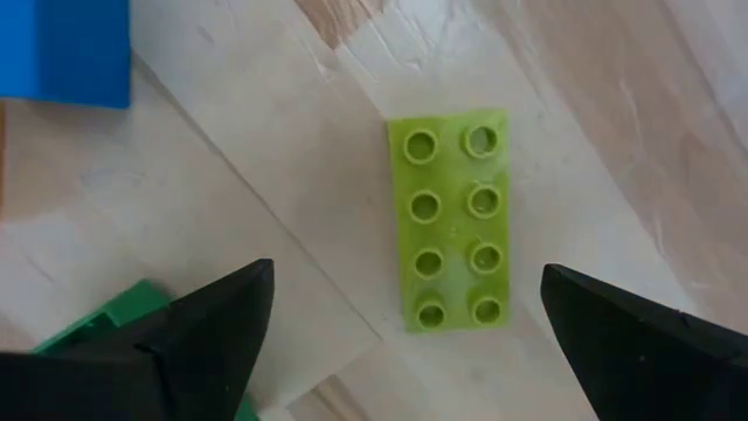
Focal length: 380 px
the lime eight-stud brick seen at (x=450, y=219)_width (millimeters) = 31
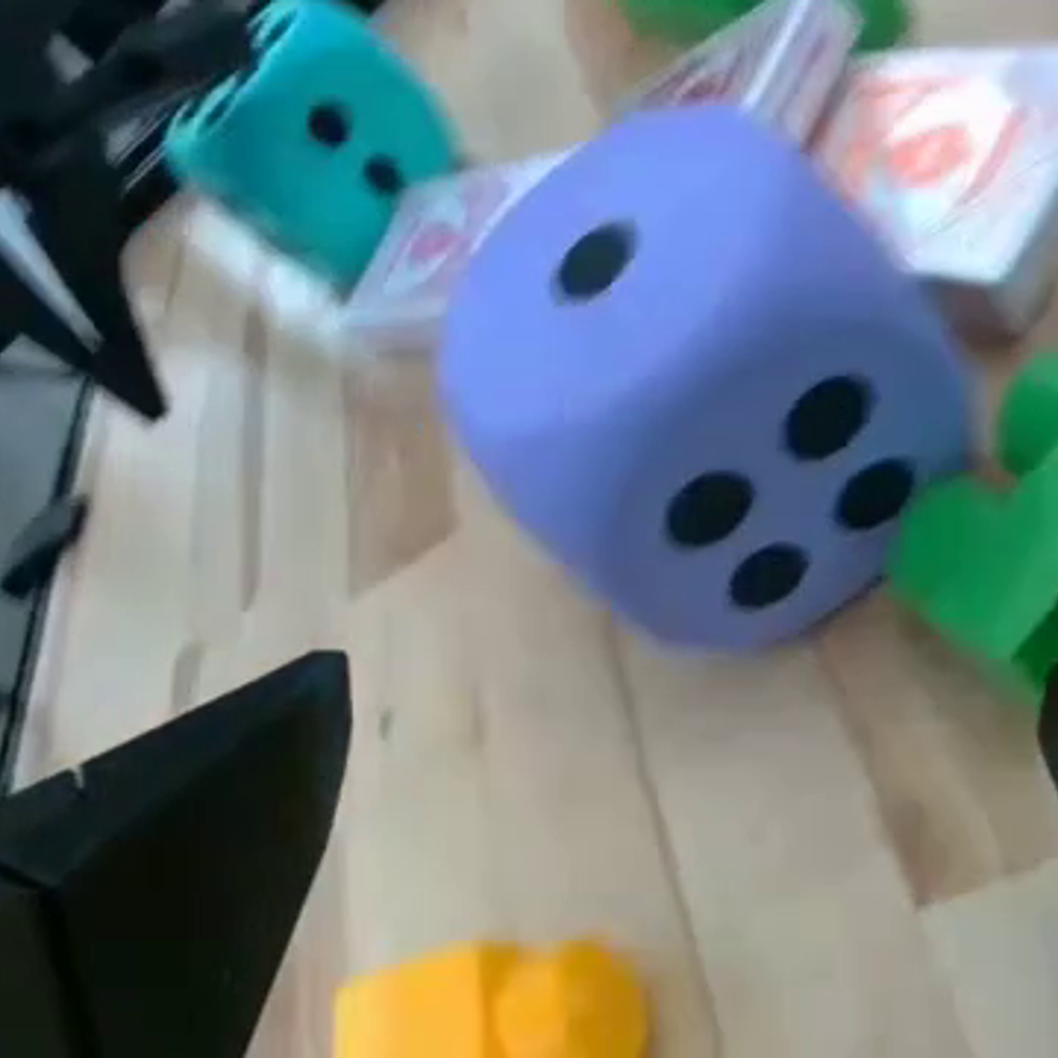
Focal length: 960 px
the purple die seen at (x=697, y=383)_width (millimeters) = 76
